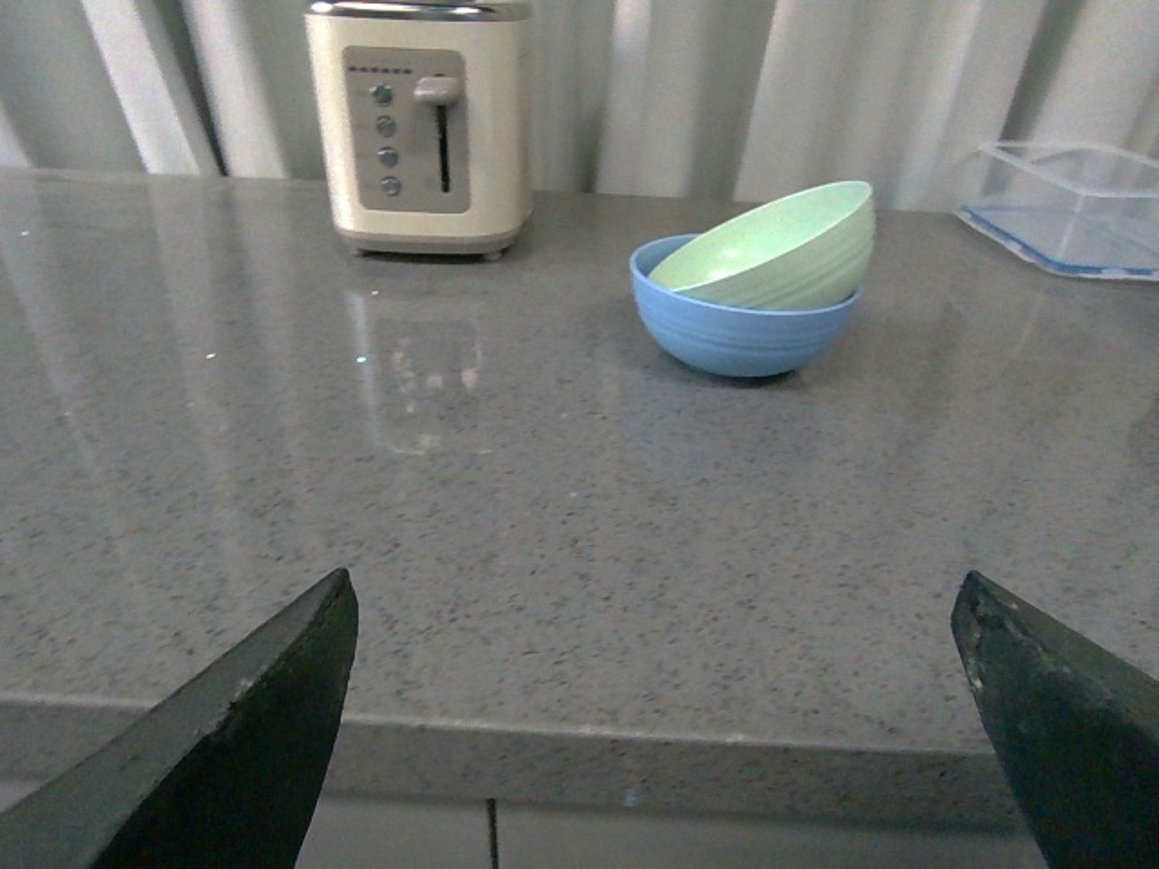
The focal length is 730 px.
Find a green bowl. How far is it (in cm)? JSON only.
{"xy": [794, 254], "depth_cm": 37.6}
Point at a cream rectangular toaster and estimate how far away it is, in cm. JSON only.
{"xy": [421, 82], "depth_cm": 49.1}
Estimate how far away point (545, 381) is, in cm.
42.0
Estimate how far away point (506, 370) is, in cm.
43.2
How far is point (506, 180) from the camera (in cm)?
55.1
